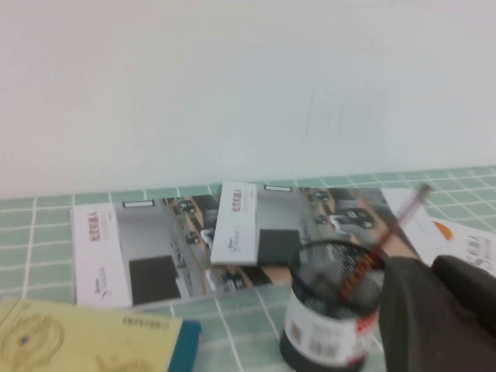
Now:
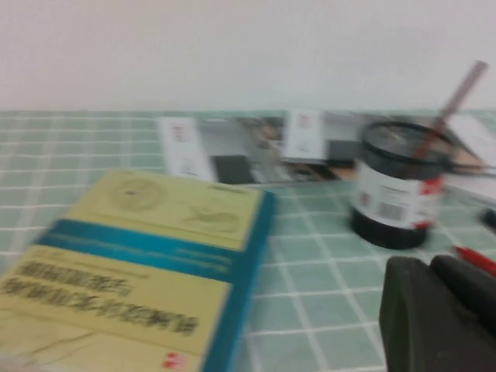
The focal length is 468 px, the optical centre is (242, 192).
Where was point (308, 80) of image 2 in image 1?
[239, 158]
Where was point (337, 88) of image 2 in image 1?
[270, 165]
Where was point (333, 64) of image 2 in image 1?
[264, 142]
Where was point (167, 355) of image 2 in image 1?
out of view
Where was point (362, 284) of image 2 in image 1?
out of view
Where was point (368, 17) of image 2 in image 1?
[298, 95]
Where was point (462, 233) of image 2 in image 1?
hidden
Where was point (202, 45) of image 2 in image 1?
[119, 129]
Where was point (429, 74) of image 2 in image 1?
[364, 146]
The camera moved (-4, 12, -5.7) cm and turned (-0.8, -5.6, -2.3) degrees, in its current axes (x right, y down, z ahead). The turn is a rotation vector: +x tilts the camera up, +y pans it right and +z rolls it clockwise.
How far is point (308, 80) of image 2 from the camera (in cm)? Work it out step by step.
Same point in image 1: (239, 158)
Lens distortion: small
Without the rotation = (239, 158) rotated by (0.8, 5.6, 2.3) degrees = (286, 152)
Parallax in y = 152 - 80 = 72 px
Pixels from centre = 152 - 192 = -40 px
Depth = (focal length · move down - pixels from centre · move ahead) / parallax = (468 · 12 - (-40) · (-5.7)) / 72 = (5616 - 228) / 72 = 5388 / 72 = 74.8 cm
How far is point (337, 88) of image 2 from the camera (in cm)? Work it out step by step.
Same point in image 1: (270, 165)
Lens distortion: small
Without the rotation = (270, 165) rotated by (0.8, 5.6, 2.3) degrees = (318, 160)
Parallax in y = 160 - 88 = 72 px
Pixels from centre = 160 - 192 = -32 px
Depth = (focal length · move down - pixels from centre · move ahead) / parallax = (468 · 12 - (-32) · (-5.7)) / 72 = (5616 - 182.4) / 72 = 5433.6 / 72 = 75.5 cm
